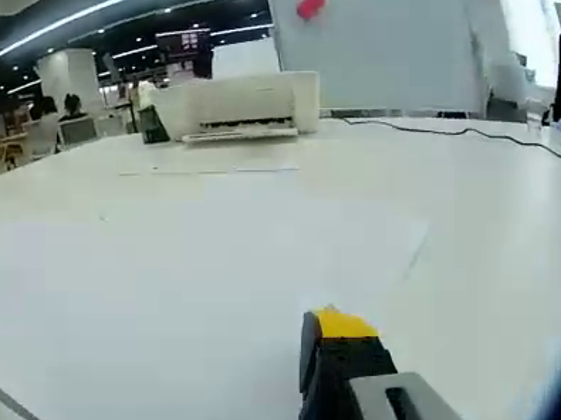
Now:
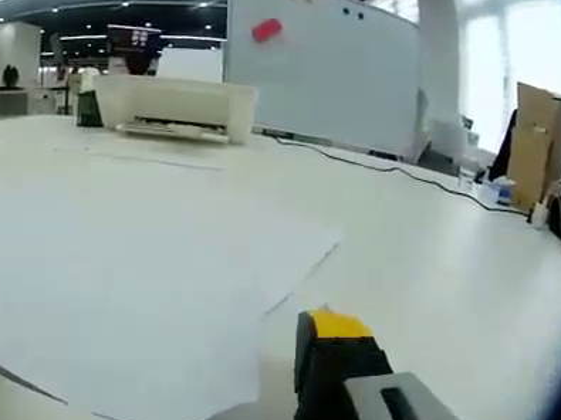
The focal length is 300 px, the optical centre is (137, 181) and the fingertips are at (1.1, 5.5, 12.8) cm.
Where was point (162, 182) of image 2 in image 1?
[233, 195]
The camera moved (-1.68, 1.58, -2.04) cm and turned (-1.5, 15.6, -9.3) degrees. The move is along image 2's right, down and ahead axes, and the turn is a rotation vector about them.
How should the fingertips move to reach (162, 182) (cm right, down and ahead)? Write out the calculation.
In image 1: (233, 195)
Lens distortion: too large to triangulate
Depth ≈ 37.1 cm
Right of the camera = (x − centre x) × depth ÷ focal length = (162 − 137) × 37.1 ÷ 300 = 3.1 cm
Down from the camera = (y − centre y) × depth ÷ focal length = (182 − 181) × 37.1 ÷ 300 = 0.1 cm
From the fingertips = (right, down, depth) − fingertips = (3.1, 0.1, 37.1) − (1.1, 5.5, 12.8) = (2.0, -5.4, 24.3) cm
If I closed now, would that point be between the fingertips? no
